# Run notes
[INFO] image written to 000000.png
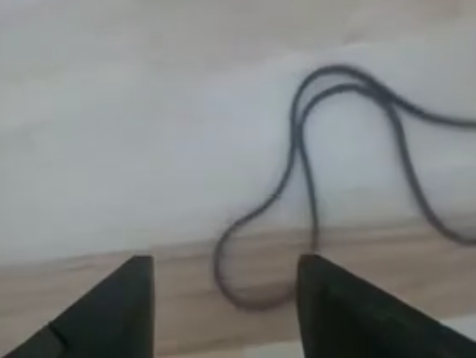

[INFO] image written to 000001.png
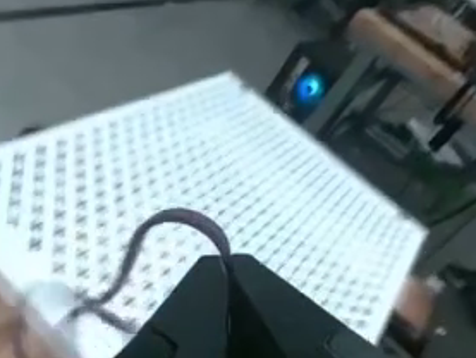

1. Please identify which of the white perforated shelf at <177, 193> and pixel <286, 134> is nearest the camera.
white perforated shelf at <177, 193>
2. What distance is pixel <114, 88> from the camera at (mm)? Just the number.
2379
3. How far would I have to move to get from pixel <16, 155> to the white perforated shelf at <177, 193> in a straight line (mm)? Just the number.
98
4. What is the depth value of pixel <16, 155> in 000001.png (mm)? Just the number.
285
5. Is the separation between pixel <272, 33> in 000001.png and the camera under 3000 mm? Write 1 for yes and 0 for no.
0
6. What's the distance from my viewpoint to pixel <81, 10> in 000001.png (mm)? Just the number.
2771
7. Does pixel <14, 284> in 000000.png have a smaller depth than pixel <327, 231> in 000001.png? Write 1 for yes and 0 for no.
1
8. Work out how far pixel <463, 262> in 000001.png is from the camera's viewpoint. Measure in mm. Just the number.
2531
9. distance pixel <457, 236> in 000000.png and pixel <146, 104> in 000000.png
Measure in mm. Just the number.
105
